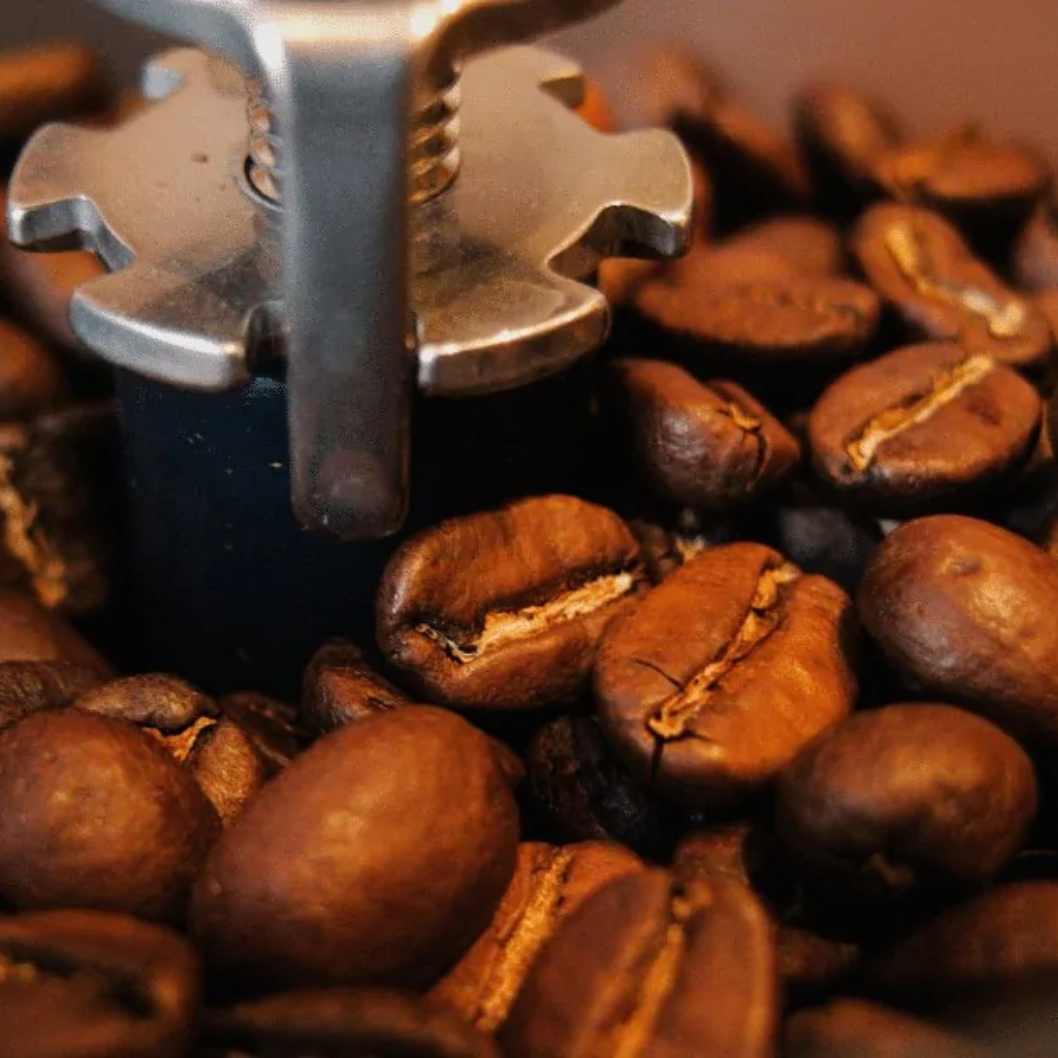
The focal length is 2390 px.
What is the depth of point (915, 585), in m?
0.08
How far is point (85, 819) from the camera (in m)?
0.08
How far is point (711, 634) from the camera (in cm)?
8.5
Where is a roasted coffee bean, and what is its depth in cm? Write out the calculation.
Pixel: (364, 860)
Edge pixels: (208, 957), (502, 772)
Span in pixels = √((502 - 208)² + (957 - 772)²) = 347 px
True span ≈ 1.1 cm
Distance from the camera = focal length × true span / span in pixels = 2390 × 1.1 / 347 = 7.6 cm
